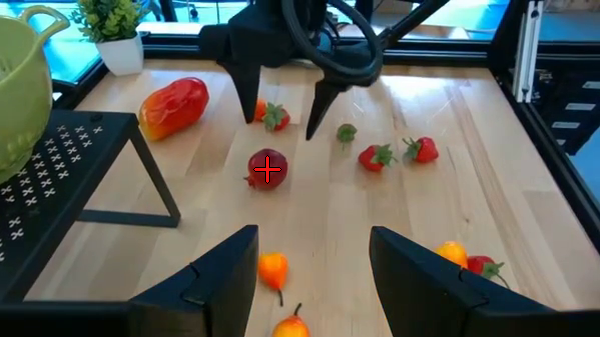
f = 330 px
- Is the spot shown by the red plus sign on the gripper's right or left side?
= left
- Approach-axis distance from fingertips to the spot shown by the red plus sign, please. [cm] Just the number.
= 26.9
